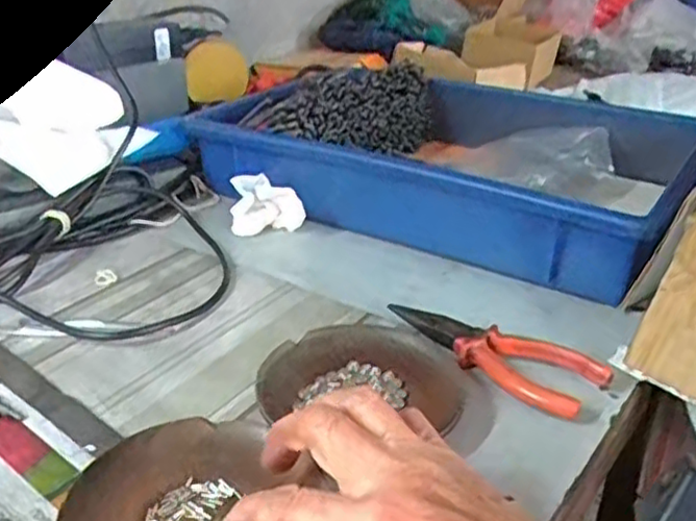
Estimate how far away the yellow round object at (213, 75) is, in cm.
78.4
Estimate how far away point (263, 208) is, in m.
0.602
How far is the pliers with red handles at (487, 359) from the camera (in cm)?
44.6
